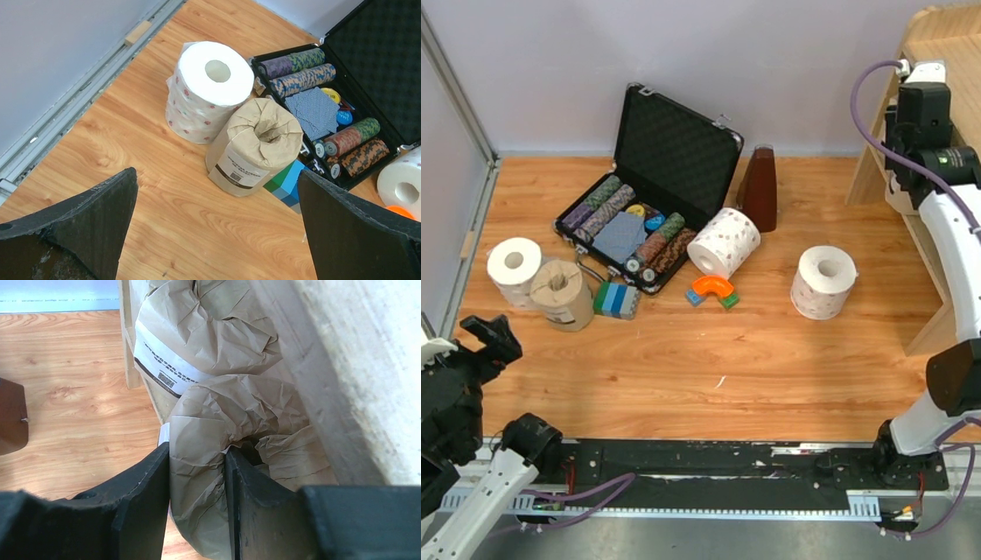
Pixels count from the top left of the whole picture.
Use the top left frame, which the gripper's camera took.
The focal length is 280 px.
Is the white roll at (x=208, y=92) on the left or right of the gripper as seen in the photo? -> left
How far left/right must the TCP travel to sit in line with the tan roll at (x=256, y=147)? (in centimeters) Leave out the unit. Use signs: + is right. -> 4.5
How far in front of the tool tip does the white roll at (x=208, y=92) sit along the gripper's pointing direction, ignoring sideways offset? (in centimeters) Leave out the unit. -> 20.0
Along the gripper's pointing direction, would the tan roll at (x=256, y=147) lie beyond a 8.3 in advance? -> no
